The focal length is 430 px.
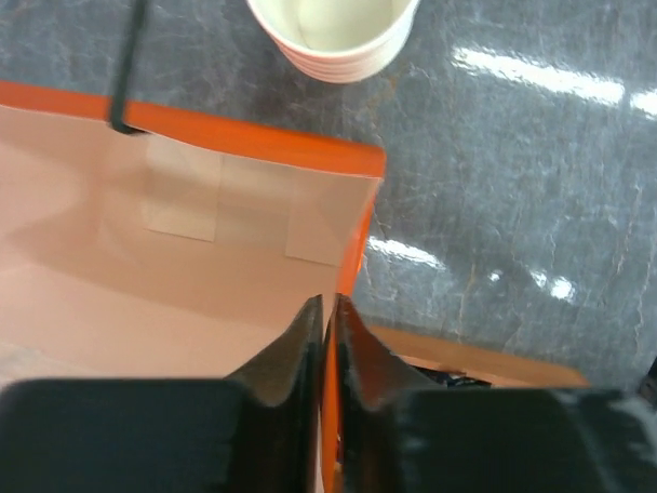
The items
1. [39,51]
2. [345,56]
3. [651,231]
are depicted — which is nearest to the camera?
[345,56]

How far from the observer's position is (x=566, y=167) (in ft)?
1.141

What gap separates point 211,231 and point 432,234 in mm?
200

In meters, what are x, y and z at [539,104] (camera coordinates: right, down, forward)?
(0.171, -0.115, 0.340)

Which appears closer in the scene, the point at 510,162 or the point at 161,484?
the point at 161,484

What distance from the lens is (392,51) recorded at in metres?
0.250

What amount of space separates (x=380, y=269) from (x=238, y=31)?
0.237m

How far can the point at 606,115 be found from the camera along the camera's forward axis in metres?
0.335

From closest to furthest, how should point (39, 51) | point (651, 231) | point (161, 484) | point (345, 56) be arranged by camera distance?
point (161, 484) < point (345, 56) < point (651, 231) < point (39, 51)

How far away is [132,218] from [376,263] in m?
0.230

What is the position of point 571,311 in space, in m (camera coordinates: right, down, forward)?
(0.217, 0.059, 0.374)

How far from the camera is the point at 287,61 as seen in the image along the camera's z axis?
13.99 inches

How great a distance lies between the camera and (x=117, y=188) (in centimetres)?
39.2

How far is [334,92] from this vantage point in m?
0.356

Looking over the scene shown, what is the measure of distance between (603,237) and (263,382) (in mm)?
375

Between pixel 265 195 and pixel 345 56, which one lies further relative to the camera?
pixel 265 195

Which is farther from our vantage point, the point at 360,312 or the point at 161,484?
the point at 360,312

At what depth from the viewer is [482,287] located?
37.8 centimetres

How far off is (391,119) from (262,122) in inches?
4.39

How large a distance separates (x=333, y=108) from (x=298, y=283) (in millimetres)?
154

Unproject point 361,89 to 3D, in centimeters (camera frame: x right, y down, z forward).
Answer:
(2.7, -13.1, 35.4)

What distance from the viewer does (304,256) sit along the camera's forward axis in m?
0.385

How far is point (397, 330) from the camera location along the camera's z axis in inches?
15.59
